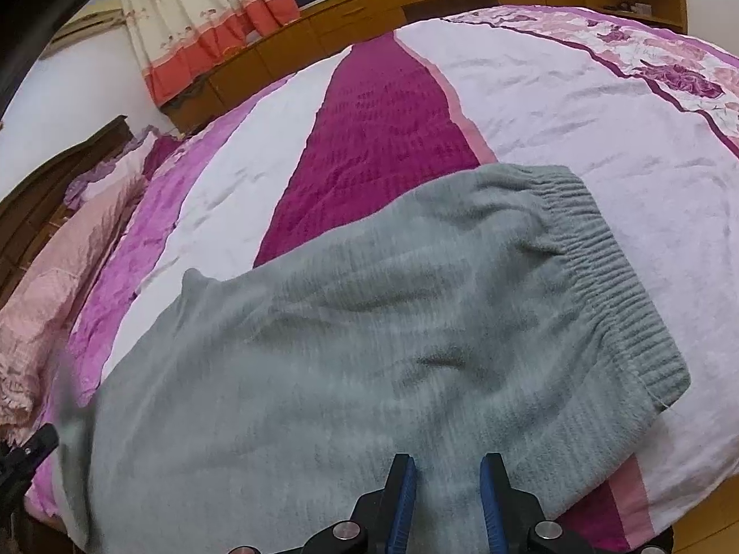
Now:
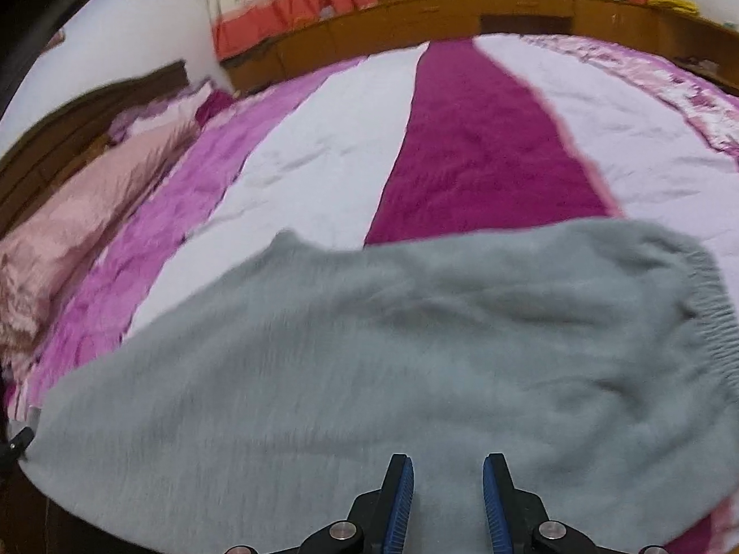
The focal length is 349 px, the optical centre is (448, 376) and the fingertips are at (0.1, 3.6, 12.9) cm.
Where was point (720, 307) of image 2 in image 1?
[590, 235]
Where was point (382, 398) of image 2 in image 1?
[256, 409]
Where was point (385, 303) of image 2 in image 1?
[255, 322]
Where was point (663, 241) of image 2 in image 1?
[503, 181]
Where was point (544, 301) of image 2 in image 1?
[372, 284]
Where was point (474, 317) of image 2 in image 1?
[319, 317]
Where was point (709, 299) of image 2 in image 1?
[575, 229]
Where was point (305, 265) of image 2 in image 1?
[206, 299]
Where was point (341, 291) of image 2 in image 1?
[225, 319]
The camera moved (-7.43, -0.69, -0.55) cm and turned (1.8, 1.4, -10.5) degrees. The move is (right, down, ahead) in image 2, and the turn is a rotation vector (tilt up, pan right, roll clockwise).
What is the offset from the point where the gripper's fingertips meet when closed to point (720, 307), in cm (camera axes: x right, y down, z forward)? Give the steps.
In image 1: (590, 235)
Lens distortion: too large to triangulate
Depth by eye ≈ 13.5 cm
Right of the camera ≈ 13.9 cm
Down from the camera ≈ -3.5 cm
Offset = (right, down, depth) - fingertips = (13.9, -3.5, 13.5) - (0.1, 3.6, 12.9) = (13.8, -7.1, 0.6) cm
Would the fingertips close on that exact spot? no
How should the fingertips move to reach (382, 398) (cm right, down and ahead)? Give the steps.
In image 1: (256, 409)
Lens distortion: too large to triangulate
Depth by eye ≈ 16.3 cm
Right of the camera = (x - centre x) × depth / focal length = (382 - 448) × 16.3 / 349 = -3.1 cm
Down from the camera = (y - centre y) × depth / focal length = (398 - 376) × 16.3 / 349 = 1.0 cm
Offset = (right, down, depth) - fingertips = (-3.1, 1.0, 16.3) - (0.1, 3.6, 12.9) = (-3.2, -2.6, 3.4) cm
Would the fingertips close on that exact spot? no
